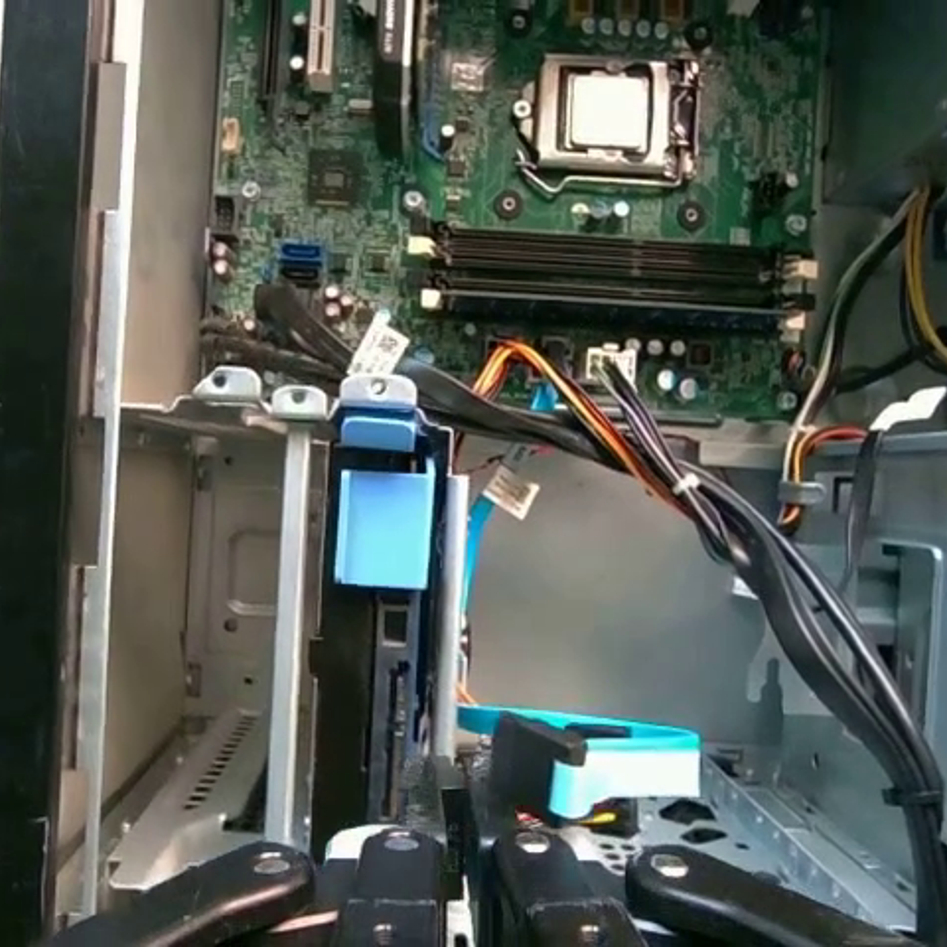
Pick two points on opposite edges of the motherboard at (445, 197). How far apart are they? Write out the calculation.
Real size ≈ 24.2 cm
Opposite edges: (218, 188), (811, 213)
Size in the image = sqrt((811 - 218)^2 + (213 - 188)^2) = 594 px
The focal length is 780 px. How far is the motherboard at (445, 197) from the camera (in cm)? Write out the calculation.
Distance from the camera = focal length * real size / size in the image = 780 * 24.2 / 594 = 31.8 cm
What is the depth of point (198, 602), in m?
0.33
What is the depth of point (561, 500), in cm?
33.6
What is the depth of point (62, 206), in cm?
15.8
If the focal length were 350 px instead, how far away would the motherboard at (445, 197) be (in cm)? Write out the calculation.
Distance from the camera = focal length * real size / size in the image = 350 * 24.2 / 594 = 14.3 cm
